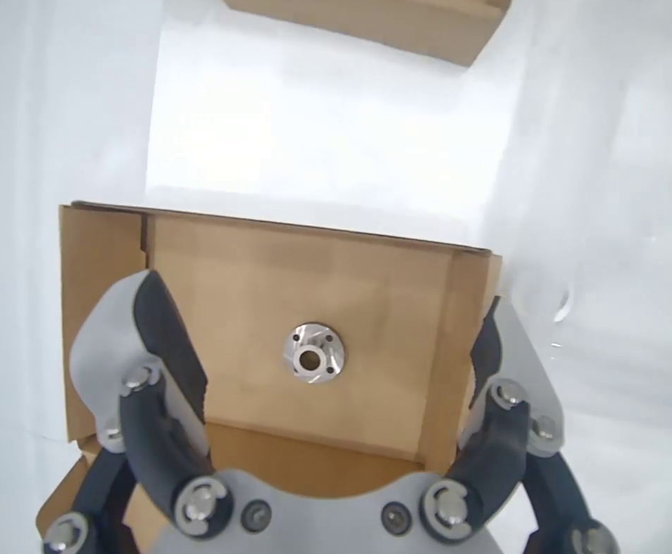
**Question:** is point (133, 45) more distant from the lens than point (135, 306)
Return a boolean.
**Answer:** true

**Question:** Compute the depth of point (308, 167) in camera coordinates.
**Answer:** approximately 0.283 m

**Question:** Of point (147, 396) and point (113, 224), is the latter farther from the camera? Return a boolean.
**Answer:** true

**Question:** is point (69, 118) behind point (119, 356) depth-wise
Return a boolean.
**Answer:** true

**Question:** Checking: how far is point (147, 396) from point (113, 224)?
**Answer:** approximately 0.247 m

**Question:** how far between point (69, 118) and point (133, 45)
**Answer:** approximately 0.124 m

